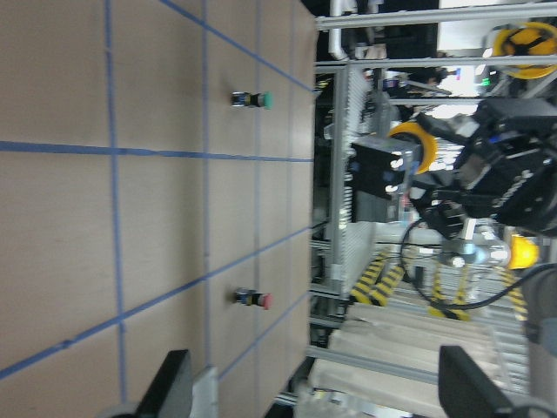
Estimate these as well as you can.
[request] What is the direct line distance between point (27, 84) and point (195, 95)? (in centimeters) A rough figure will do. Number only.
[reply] 32
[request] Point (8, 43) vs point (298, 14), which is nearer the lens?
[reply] point (8, 43)
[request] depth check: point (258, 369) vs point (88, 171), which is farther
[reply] point (258, 369)
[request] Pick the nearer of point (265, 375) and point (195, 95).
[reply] point (195, 95)
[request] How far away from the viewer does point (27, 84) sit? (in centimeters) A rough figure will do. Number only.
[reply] 43
